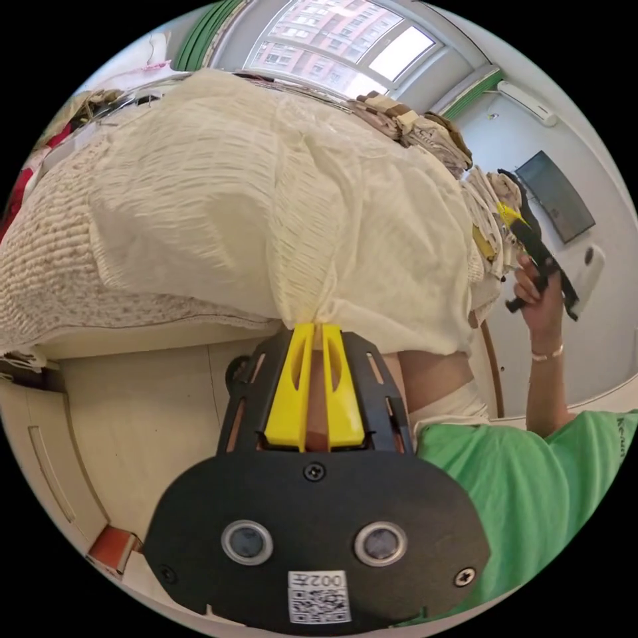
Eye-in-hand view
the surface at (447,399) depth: 25.5 centimetres
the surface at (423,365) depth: 28.9 centimetres
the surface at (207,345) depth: 59.2 centimetres
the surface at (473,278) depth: 43.7 centimetres
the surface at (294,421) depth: 6.6 centimetres
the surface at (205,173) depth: 7.8 centimetres
